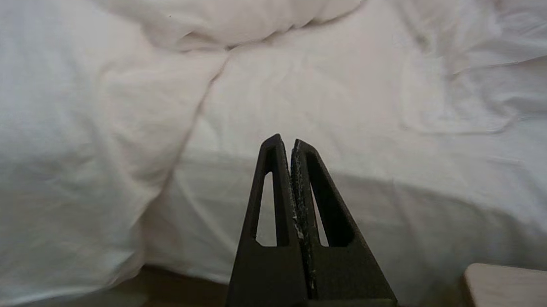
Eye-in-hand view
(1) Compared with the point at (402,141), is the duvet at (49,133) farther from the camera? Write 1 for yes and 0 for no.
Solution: 0
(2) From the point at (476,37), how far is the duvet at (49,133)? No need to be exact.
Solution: roughly 53 cm
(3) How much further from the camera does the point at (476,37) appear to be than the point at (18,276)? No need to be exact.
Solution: roughly 7 cm
